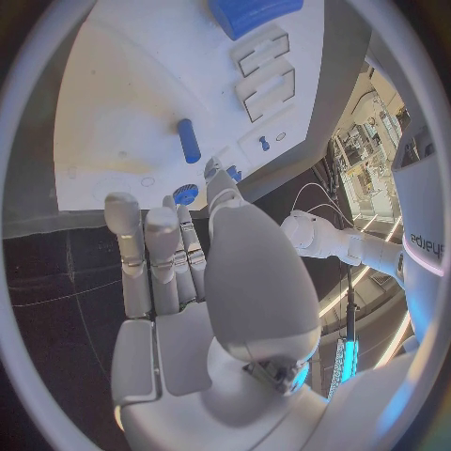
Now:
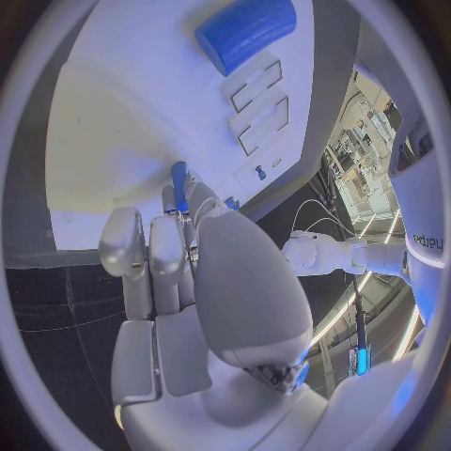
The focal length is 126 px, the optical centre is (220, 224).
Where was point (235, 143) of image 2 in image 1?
[240, 108]
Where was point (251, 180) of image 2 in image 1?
[254, 151]
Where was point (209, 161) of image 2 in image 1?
[214, 123]
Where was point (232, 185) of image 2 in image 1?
[235, 153]
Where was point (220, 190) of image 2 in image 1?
[223, 157]
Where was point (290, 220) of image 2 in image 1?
[291, 199]
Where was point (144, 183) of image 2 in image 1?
[149, 140]
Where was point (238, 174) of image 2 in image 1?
[242, 142]
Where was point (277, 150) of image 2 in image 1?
[282, 124]
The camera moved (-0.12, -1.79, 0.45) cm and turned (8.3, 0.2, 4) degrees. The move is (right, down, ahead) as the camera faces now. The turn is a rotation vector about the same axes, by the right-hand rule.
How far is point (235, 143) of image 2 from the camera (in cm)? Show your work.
In image 1: (240, 108)
Lens distortion: too large to triangulate
Estimated depth ≈ 15.3 cm
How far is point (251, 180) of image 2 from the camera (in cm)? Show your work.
In image 1: (254, 151)
Lens distortion: too large to triangulate
Estimated depth ≈ 25.8 cm
